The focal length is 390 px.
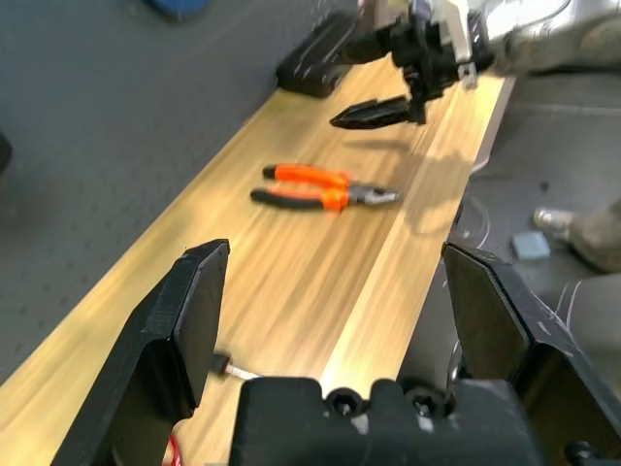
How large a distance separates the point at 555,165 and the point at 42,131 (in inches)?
55.51

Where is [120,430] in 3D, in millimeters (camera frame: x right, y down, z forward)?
(-33, 35, 68)

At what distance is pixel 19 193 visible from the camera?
0.281 meters

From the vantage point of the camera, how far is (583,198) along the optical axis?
1.163 metres

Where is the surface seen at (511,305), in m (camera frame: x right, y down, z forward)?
(0.046, 0.016, 0.086)

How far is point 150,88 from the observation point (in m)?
0.356

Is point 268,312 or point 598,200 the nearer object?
point 268,312

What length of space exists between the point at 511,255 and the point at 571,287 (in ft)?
2.451

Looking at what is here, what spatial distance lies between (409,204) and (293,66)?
0.268m

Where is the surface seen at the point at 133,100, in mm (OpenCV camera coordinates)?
(-158, -121, 342)

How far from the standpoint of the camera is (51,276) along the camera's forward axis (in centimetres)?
32.3

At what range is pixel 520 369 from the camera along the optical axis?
0.079 metres

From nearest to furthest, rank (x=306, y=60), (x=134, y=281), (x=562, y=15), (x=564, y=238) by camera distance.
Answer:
(x=562, y=15) → (x=134, y=281) → (x=306, y=60) → (x=564, y=238)

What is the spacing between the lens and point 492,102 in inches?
19.97

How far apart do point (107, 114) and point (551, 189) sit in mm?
1272

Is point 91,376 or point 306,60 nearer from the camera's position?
point 91,376

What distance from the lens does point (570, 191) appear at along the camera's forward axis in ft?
3.877

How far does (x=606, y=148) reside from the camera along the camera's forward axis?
4.223ft

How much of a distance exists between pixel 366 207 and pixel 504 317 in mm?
324

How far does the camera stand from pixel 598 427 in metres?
0.065

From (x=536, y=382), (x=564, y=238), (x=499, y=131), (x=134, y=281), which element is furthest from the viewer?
(x=499, y=131)

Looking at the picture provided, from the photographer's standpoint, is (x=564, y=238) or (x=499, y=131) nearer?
(x=564, y=238)

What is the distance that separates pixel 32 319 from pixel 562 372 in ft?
1.232
